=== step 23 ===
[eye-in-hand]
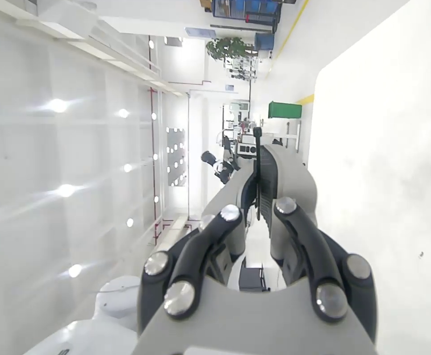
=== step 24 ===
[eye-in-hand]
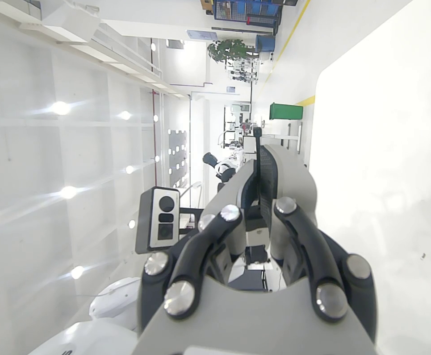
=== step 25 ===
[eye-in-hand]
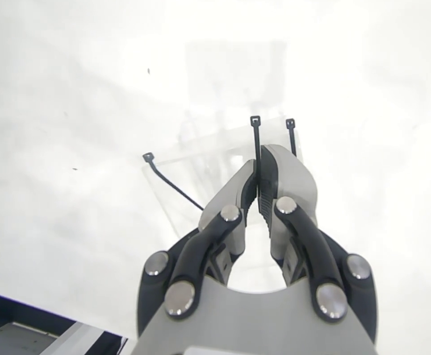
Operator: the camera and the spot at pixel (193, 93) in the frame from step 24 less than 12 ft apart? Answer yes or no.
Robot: no
